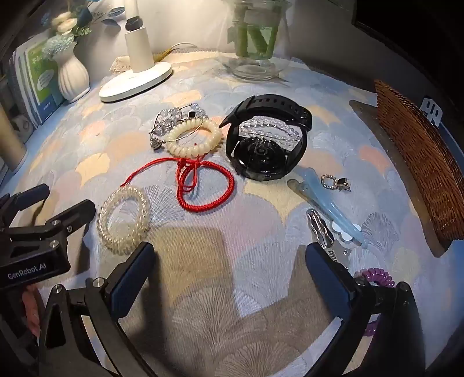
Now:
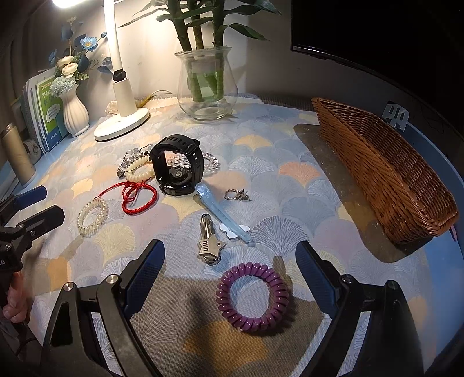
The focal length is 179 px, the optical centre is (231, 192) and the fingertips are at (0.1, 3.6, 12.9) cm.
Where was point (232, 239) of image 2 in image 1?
[347, 242]
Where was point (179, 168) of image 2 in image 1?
[257, 140]
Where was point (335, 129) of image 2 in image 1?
[400, 119]
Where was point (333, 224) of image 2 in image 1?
[410, 221]
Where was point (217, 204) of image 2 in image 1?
[323, 195]
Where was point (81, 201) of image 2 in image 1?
[97, 191]
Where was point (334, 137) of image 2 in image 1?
[396, 125]
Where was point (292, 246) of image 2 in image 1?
[390, 244]
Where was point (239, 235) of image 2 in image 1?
[354, 236]
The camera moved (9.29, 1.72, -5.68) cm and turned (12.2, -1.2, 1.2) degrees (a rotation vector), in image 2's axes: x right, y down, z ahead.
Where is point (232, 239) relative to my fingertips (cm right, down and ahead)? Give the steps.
In image 1: (347, 242)
Lens distortion: too large to triangulate
Estimated depth ≈ 15.8 cm
Right of the camera = (x − centre x) × depth / focal length = (232 − 231) × 15.8 / 179 = 0.1 cm
Down from the camera = (y − centre y) × depth / focal length = (239 − 192) × 15.8 / 179 = 4.1 cm
From the fingertips = (right, down, depth) − fingertips = (0.1, 4.1, 15.8) − (0.1, 3.6, 12.9) = (0.0, 0.5, 2.9) cm
Is that point where the fingertips would close? no
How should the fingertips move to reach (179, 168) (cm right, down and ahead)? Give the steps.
In image 1: (257, 140)
Lens distortion: small
Corrected for the turn = (257, 140) rotated by (-12.2, 1.2, -1.2) degrees = (259, 179)
Shift in x = 259 − 179 = 80 px
Pixels from centre = 259 − 231 = 28 px
Depth = (focal length × move right − pixels from centre × move ahead) / shift = (179 × 9.29 − 28 × (-5.68)) / 80 = (1662.91 − (-159.04)) / 80 = 1821.95 / 80 = 22.8 cm
Right of the camera ≈ -6.8 cm
Down from the camera ≈ -3.3 cm
From the fingertips = (right, down, depth) − fingertips = (-6.8, -3.3, 22.8) − (0.1, 3.6, 12.9) = (-6.9, -6.9, 9.9) cm
Is that point where the fingertips would close? no
